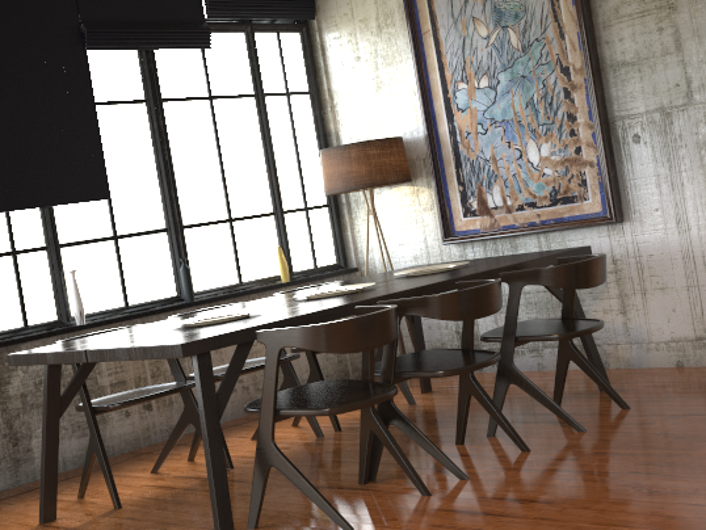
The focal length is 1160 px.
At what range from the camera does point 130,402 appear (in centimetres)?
682

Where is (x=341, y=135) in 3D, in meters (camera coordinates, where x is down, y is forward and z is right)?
(-1.17, 10.54, -0.10)

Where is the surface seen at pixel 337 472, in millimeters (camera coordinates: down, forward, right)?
(1214, 6830, -91)

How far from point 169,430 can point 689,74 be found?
15.2 ft

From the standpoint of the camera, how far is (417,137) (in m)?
9.96

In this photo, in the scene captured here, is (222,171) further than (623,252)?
Yes

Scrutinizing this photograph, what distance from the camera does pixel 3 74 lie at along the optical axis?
8113mm

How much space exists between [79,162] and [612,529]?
200 inches

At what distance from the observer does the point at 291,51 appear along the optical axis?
10389 mm

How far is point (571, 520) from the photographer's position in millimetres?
5192

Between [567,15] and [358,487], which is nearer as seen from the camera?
[358,487]

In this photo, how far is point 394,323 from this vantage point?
5813 mm

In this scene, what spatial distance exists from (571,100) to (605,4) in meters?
0.74

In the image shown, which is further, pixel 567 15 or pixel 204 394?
pixel 567 15

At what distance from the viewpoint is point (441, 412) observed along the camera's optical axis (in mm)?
8271

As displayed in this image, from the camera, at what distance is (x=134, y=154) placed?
9.01 meters

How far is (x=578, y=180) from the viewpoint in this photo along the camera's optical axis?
8.93m

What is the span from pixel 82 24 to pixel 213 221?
6.29 ft

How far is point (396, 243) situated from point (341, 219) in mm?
641

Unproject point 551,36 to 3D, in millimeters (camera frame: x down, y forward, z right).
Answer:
(-1736, 8897, 1501)

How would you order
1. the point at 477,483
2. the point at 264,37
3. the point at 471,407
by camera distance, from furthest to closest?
1. the point at 264,37
2. the point at 471,407
3. the point at 477,483

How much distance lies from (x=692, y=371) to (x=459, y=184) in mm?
2433

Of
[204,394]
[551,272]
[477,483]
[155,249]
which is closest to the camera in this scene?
[204,394]
